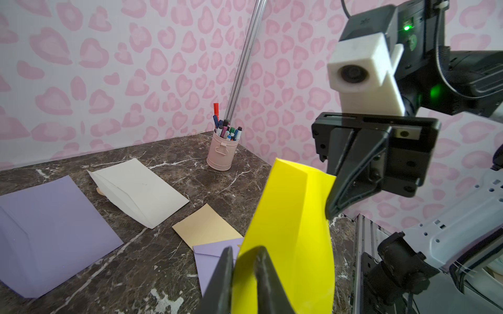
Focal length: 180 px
If the wrist turned the camera toward the lilac envelope at pixel (56,234), would it be turning right or left?
1: left
2: right
1: left
Assuming the lens faces north, is the yellow envelope at pixel (203,228) west or east of the lilac envelope at pixel (56,234)?
1: west
2: east
2: east
